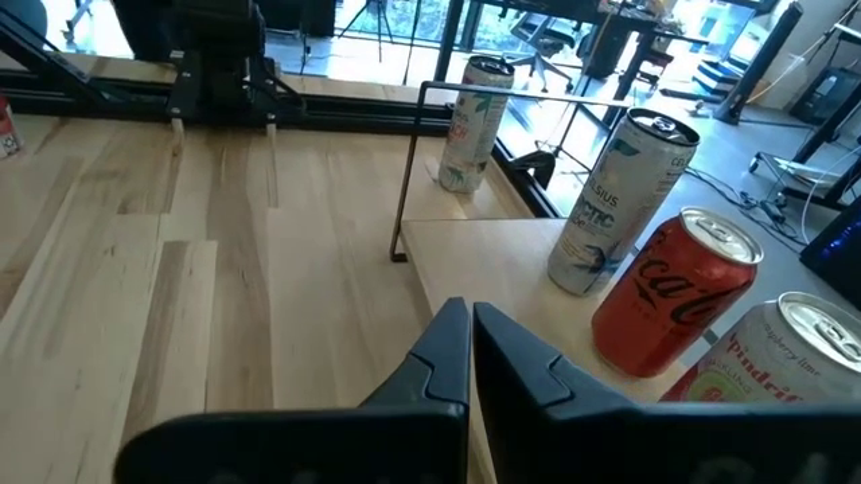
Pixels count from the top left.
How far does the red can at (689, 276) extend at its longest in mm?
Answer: 128 mm.
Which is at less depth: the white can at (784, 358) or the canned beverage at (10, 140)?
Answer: The white can.
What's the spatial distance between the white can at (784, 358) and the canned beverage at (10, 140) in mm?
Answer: 646 mm.
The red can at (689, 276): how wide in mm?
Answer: 61 mm.
